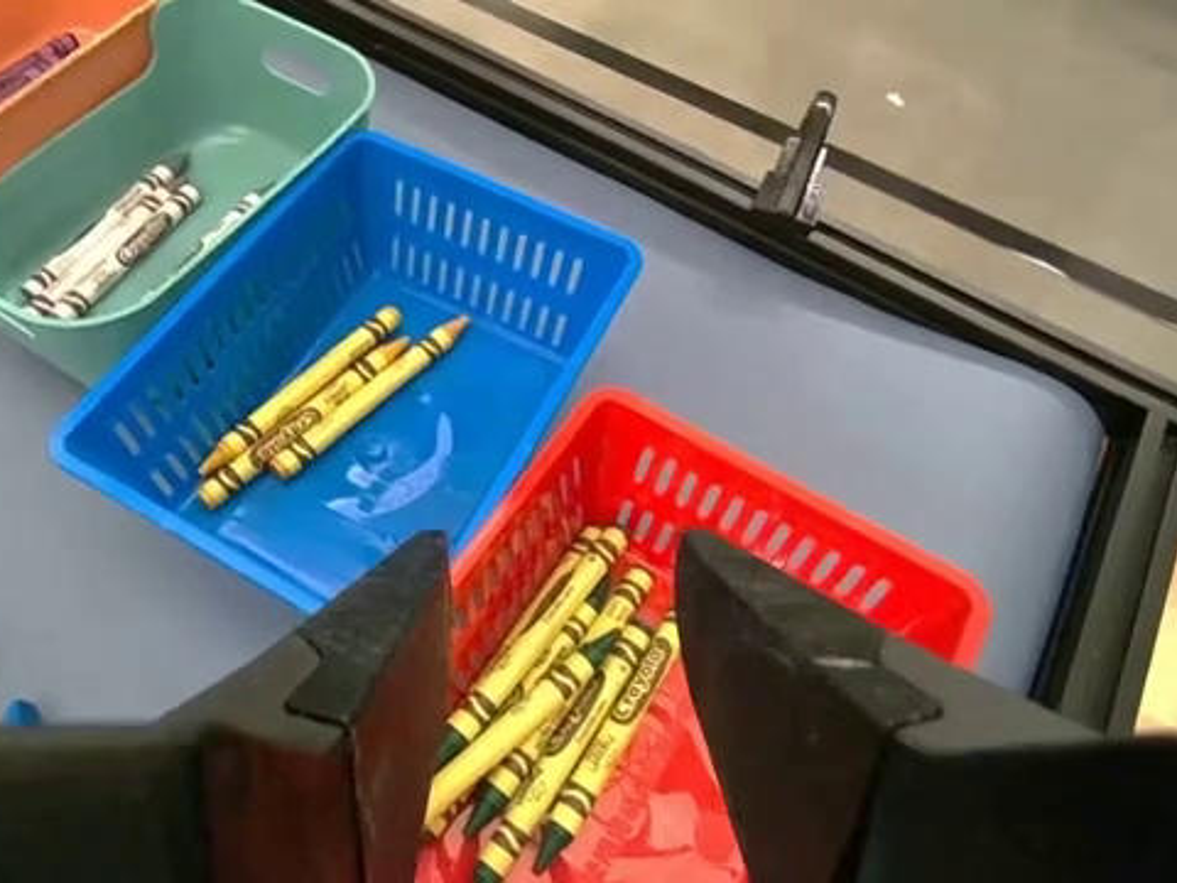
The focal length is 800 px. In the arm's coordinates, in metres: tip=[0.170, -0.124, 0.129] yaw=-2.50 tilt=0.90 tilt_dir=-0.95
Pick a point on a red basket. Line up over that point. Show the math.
Red basket: at (631, 469)
Going straight down, the gripper lands at: (515, 740)
Gap right in the picture ≈ 0.034 m
Gap up in the picture ≈ 0.073 m
Picture right, in the arm's axes = (cos(yaw), sin(yaw)) = (cos(-2.50), sin(-2.50)) = (-0.801, -0.598)
Picture up, in the arm's axes = (-sin(yaw), cos(yaw)) = (0.598, -0.801)
Move = gap right × picture right + gap up × picture up = 0.034 × (-0.801, -0.598) + 0.073 × (0.598, -0.801) = (0.016, -0.079) m
New position = tip + move = (0.170, -0.124) + (0.016, -0.079) = (0.186, -0.203) m
Distance to move = √(0.016² + (-0.079)²) = 0.081 m
Already lined up (within 0.02 m)? 0.081 ≥ 0.02, so no
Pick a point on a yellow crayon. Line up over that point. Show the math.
Yellow crayon: at (364, 339)
Going straight down, the gripper lands at: (515, 740)
Gap right in the picture ≈ -0.052 m
Gap up in the picture ≈ 0.139 m
Picture right, in the arm's axes = (cos(yaw), sin(yaw)) = (cos(-2.50), sin(-2.50)) = (-0.801, -0.598)
Picture up, in the arm's axes = (-sin(yaw), cos(yaw)) = (0.598, -0.801)
Move = gap right × picture right + gap up × picture up = -0.052 × (-0.801, -0.598) + 0.139 × (0.598, -0.801) = (0.125, -0.080) m
New position = tip + move = (0.170, -0.124) + (0.125, -0.080) = (0.295, -0.204) m
Distance to move = √(0.125² + (-0.080)²) = 0.148 m
Already lined up (within 0.02 m)? 0.148 ≥ 0.02, so no
